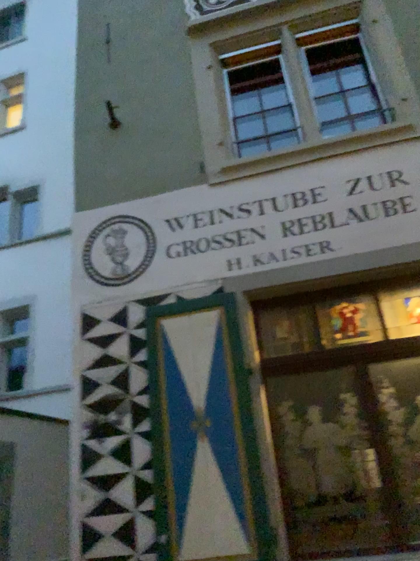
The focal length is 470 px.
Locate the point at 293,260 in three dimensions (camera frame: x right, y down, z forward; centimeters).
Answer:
(67, -11, 375)

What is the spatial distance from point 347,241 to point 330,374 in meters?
1.04

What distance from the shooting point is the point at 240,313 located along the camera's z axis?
363 cm

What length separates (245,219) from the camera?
4004 millimetres

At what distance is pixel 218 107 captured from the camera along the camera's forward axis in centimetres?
457

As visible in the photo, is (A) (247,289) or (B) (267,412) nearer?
(B) (267,412)

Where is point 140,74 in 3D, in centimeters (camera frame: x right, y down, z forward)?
(-72, -208, 490)

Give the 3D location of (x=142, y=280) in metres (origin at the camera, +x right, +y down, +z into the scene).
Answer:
(-0.57, 0.05, 4.03)

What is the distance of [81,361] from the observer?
3867mm

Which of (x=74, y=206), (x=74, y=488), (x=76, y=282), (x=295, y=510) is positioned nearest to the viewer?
(x=295, y=510)

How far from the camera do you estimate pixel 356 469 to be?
10.8 feet

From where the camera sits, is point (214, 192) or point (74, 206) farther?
point (74, 206)

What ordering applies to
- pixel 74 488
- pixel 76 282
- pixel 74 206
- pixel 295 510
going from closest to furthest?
pixel 295 510 → pixel 74 488 → pixel 76 282 → pixel 74 206

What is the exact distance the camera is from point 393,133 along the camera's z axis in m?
3.93

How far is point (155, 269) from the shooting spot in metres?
4.03

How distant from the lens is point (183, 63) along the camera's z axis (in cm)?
484

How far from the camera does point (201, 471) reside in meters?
3.23

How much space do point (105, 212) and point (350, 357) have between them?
252cm

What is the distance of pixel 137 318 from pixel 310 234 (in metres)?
1.57

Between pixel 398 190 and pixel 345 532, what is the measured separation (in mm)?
2524

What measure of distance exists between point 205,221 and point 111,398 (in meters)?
1.66

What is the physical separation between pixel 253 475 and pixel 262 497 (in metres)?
0.14

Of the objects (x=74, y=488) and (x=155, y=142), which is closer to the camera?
(x=74, y=488)
